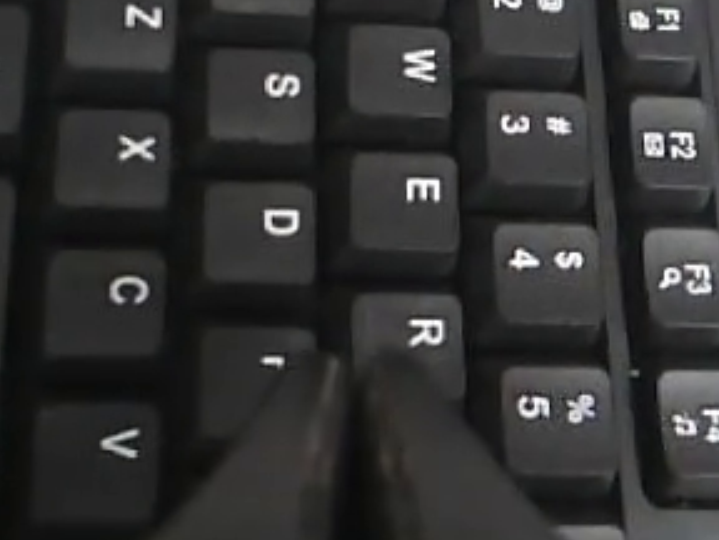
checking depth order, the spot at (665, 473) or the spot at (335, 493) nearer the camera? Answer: the spot at (335, 493)
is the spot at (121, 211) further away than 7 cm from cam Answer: yes
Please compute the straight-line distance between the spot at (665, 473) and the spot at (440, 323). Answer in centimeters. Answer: 3.3 cm
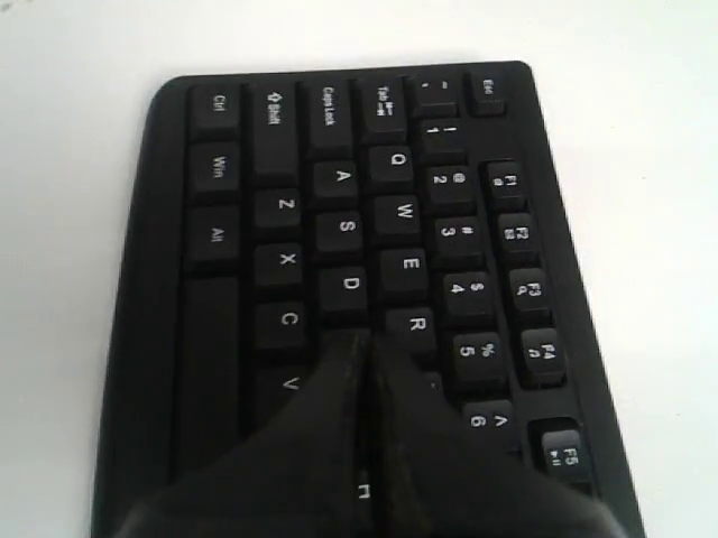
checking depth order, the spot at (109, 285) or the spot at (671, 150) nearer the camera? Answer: the spot at (109, 285)
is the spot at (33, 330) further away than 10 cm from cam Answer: yes
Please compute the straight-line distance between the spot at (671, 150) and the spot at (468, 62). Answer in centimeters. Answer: 8.7 cm
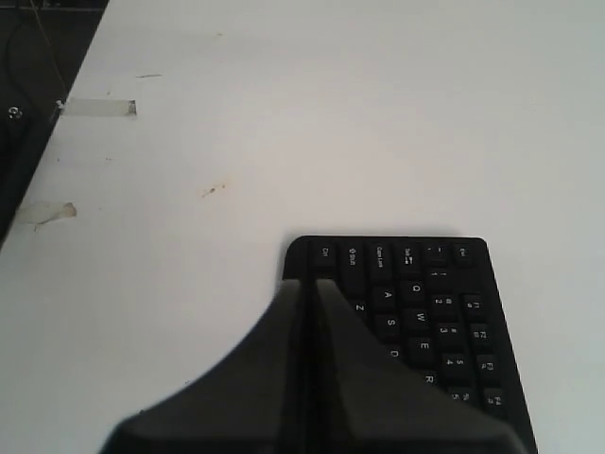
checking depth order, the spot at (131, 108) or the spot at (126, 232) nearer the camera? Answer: the spot at (126, 232)
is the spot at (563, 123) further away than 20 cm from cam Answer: yes
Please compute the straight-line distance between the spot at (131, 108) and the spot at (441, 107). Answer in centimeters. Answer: 27.9 cm
